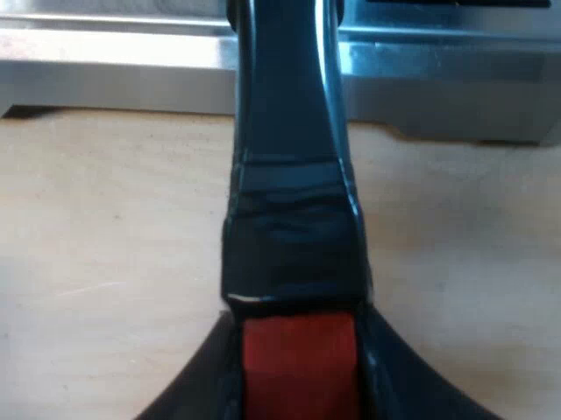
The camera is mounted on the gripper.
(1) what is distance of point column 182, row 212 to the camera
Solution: 24.2 centimetres
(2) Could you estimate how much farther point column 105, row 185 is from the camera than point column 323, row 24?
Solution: 13.1 centimetres
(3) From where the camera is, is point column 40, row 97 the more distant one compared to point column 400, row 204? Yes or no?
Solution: no
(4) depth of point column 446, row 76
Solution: 19.5 centimetres
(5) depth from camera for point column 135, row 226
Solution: 24.0 centimetres
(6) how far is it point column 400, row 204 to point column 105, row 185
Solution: 13.4 centimetres
